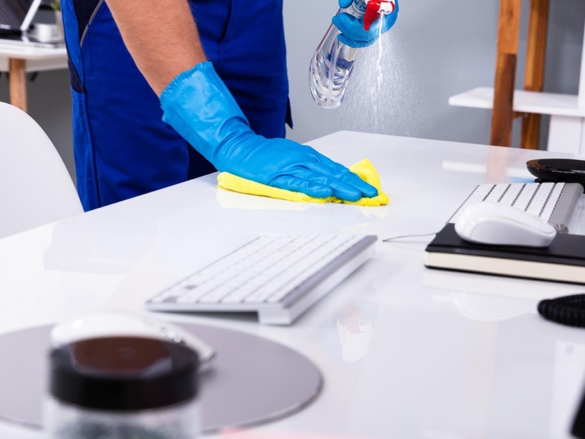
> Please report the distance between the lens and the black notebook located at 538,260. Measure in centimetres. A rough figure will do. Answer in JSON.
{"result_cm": 113}
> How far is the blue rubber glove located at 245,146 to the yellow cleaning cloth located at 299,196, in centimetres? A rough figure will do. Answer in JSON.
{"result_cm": 10}
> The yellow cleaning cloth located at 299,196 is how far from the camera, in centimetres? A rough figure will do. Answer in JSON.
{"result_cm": 141}
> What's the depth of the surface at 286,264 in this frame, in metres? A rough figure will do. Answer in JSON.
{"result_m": 1.08}
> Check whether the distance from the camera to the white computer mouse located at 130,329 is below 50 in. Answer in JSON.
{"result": true}
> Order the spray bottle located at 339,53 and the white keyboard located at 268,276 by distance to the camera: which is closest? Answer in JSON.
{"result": "white keyboard"}
